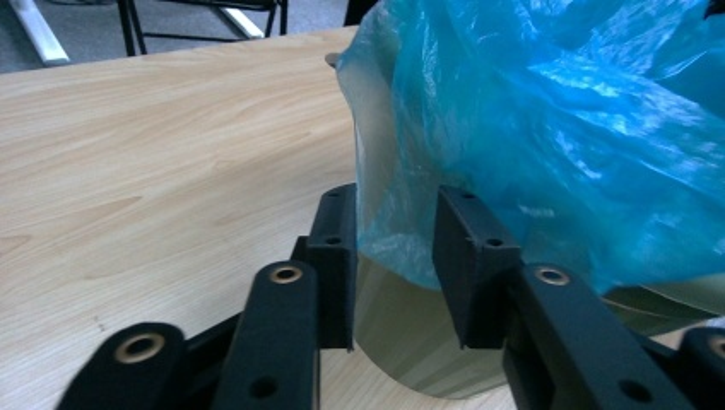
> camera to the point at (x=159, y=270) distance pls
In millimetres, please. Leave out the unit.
261
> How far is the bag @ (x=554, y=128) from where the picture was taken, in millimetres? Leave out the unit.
105
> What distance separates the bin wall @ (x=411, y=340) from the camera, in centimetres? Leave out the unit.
21.4
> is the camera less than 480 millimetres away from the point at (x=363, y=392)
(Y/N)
Y
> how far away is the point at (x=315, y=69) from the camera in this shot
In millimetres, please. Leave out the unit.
488
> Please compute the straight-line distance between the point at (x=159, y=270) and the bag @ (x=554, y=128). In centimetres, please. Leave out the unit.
26.0
